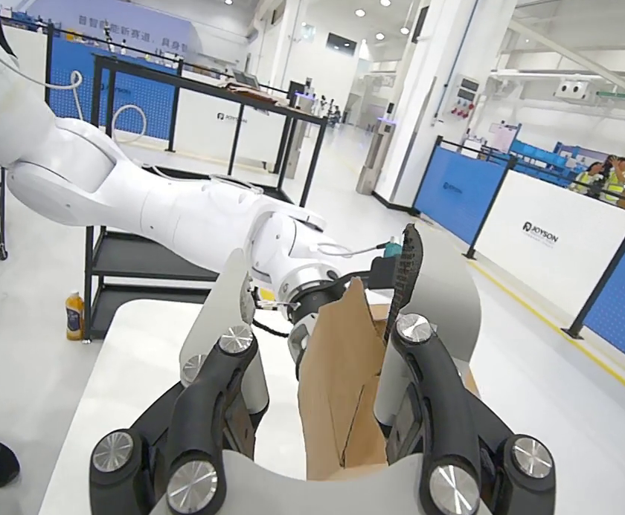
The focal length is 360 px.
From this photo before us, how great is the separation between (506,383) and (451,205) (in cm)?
266.3

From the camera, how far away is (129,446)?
72 millimetres

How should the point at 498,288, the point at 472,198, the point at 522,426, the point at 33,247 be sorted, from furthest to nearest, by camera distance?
the point at 472,198 > the point at 498,288 > the point at 33,247 > the point at 522,426

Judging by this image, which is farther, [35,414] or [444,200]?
[444,200]

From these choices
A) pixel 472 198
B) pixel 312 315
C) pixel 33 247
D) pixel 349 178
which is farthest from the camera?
pixel 349 178

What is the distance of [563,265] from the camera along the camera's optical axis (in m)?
2.871

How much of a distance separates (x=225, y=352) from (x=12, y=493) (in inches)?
50.27

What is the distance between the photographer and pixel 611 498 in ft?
4.448

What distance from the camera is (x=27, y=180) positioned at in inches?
16.36

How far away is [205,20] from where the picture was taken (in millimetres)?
5649

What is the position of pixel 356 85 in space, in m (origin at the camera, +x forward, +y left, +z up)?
(5.718, -0.597, 2.771)

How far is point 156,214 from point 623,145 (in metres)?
5.290

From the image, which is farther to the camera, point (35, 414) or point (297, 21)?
point (297, 21)

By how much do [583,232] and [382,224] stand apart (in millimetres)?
1883

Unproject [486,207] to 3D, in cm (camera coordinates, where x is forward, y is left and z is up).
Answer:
(368.1, -179.2, 49.5)

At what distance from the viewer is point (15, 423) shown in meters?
1.099

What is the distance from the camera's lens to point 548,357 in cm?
226.4

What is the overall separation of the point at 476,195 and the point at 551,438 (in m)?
2.779

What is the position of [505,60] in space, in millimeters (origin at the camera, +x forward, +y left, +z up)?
(5233, -2941, 3055)

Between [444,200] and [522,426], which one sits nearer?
[522,426]

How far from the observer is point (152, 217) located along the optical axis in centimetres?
44.3

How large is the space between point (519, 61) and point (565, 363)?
4.831m

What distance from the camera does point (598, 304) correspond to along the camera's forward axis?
8.419 ft
